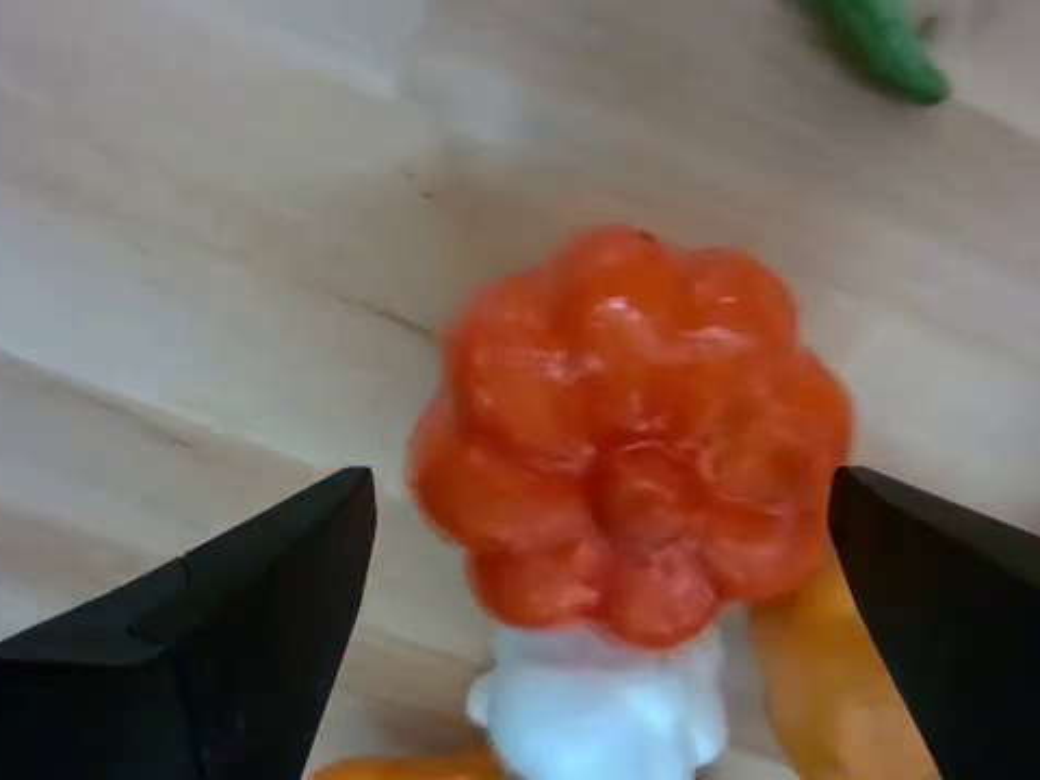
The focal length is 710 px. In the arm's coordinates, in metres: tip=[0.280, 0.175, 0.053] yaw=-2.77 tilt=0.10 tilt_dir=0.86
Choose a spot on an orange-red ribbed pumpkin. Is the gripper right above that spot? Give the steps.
Orange-red ribbed pumpkin: at (627, 436)
Going straight down, the gripper lands at: (621, 487)
Error right in the image ≈ 0.002 m
Error up in the image ≈ 0.007 m
Image right, in the arm's axes = (cos(yaw), sin(yaw)) = (cos(-2.77), sin(-2.77)) = (-0.932, -0.363)
Image up, in the arm's axes = (-sin(yaw), cos(yaw)) = (0.363, -0.932)
Move = error right × image right + error up × image up = 0.002 × (-0.932, -0.363) + 0.007 × (0.363, -0.932) = (0.001, -0.007) m
Goal = tip + move = (0.280, 0.175) + (0.001, -0.007) = (0.281, 0.168) m
Distance to move = √(0.001² + (-0.007)²) = 0.007 m
Lined up (within 0.02 m)? 0.007 < 0.02, so yes
